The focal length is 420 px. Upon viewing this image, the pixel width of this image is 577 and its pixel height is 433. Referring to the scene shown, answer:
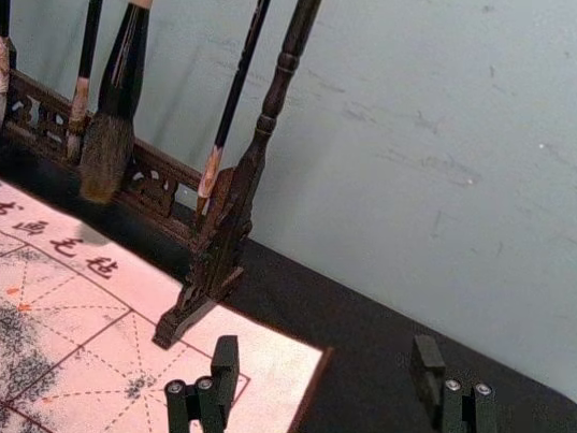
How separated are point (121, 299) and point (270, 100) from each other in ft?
0.60

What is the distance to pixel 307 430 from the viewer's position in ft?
0.90

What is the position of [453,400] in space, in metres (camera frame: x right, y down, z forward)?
(0.052, 0.058, 0.131)

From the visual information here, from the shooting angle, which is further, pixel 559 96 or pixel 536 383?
pixel 536 383

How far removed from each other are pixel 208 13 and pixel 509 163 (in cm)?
30.5

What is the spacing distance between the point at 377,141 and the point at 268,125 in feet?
0.49

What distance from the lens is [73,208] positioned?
15.53 inches

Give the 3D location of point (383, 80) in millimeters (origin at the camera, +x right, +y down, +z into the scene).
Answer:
(83, -119, 365)

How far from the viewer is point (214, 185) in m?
0.29

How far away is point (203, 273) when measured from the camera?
0.30 meters

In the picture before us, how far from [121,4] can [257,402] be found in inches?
15.54

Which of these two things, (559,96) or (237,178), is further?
(559,96)

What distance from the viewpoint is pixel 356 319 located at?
391mm

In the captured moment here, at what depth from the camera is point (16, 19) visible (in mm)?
472

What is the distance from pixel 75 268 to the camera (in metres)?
0.33

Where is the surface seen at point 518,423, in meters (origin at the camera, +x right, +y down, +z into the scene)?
(0.190, 0.172, 0.340)

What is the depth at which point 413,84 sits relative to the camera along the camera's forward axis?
14.09 inches

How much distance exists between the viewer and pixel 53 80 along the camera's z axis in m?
0.48

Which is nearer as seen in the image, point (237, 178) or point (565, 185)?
point (237, 178)

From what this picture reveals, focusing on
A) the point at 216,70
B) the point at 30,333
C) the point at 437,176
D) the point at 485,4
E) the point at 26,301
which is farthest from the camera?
the point at 216,70

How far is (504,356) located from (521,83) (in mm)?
257

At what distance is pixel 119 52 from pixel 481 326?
386 mm

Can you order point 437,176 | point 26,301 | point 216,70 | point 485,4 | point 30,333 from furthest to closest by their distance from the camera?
point 216,70
point 437,176
point 485,4
point 26,301
point 30,333
